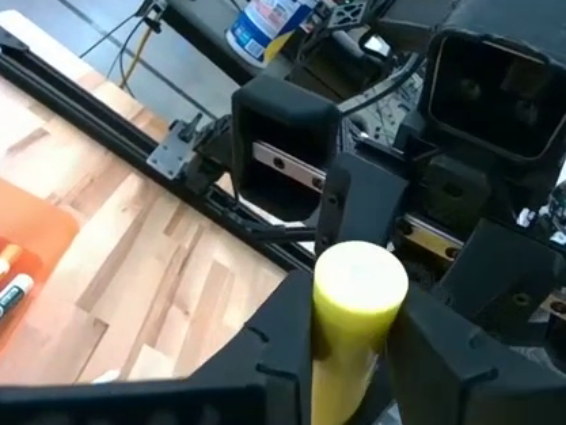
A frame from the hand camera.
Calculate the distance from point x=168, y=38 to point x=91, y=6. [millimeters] 582
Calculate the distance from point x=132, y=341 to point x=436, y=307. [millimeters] 487
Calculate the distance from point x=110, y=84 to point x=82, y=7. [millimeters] 2401
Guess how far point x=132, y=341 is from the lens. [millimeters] 509
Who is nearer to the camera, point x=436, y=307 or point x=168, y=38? point x=436, y=307
